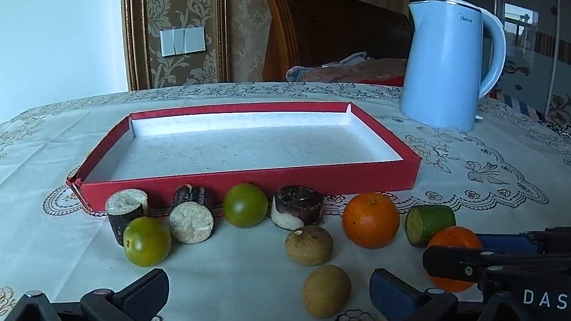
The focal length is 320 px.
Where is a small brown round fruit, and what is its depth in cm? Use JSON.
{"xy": [326, 293], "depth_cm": 16.3}
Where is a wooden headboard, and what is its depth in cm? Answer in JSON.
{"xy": [316, 29], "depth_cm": 135.2}
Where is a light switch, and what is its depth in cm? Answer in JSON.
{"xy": [195, 40], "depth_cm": 98.7}
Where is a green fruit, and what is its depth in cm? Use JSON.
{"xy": [146, 235], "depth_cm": 19.5}
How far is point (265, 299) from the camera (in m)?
0.18
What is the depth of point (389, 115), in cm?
50.9
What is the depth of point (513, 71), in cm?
248.3
